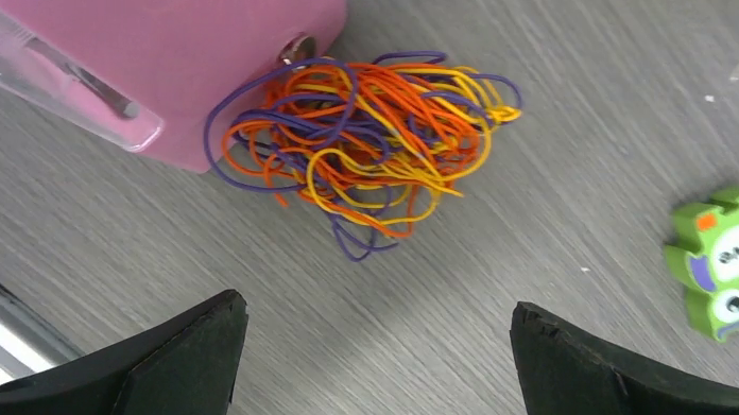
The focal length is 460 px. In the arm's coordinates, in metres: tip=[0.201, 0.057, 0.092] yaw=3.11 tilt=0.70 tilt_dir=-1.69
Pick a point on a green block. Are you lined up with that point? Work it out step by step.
Green block: pixel (728, 256)
Spot straight below the gripper: (367, 262)
Gap right in the image ≈ 0.175 m
Gap up in the image ≈ 0.006 m
Image right, in the arm's axes = (cos(yaw), sin(yaw)) = (cos(3.11), sin(3.11)) = (-1.000, 0.032)
Image up, in the arm's axes = (-sin(yaw), cos(yaw)) = (-0.032, -1.000)
Move = gap right × image right + gap up × image up = 0.175 × (-1.000, 0.032) + 0.006 × (-0.032, -1.000) = (-0.175, 0.000) m
Target = tip + move = (0.201, 0.057) + (-0.175, 0.000) = (0.026, 0.057) m
Length of the move = √((-0.175)² + 0.000²) = 0.175 m
Lined up (within 0.02 m)? 0.175 ≥ 0.02, so no
